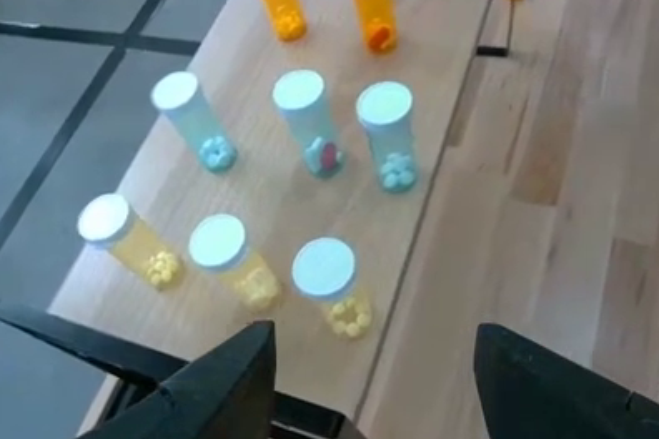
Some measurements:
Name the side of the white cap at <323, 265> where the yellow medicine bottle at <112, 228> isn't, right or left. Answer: right
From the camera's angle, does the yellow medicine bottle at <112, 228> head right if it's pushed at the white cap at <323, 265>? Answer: yes
